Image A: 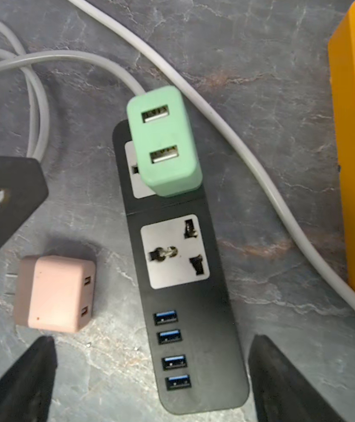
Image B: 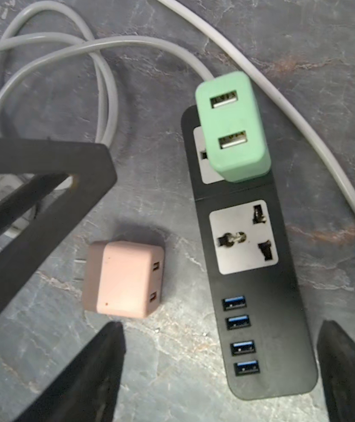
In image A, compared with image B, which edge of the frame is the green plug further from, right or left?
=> right
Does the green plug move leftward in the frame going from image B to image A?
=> yes
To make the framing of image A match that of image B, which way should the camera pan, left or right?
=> left
